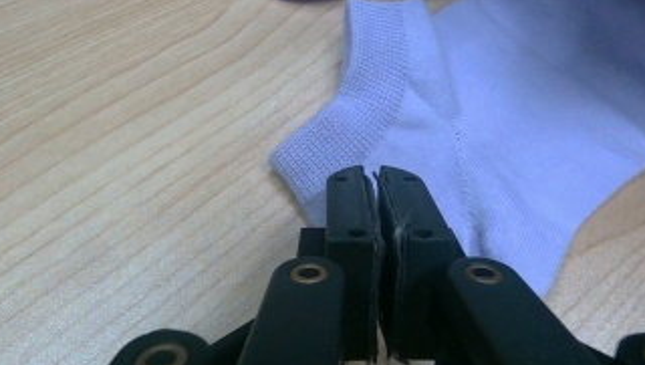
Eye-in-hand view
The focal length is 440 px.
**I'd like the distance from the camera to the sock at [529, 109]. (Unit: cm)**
Approximately 12.0cm

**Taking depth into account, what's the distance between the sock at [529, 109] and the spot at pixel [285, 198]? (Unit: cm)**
Approximately 7.1cm

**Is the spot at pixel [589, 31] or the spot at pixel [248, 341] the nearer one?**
The spot at pixel [248, 341]

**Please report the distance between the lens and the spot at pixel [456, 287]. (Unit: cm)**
Approximately 6.5cm

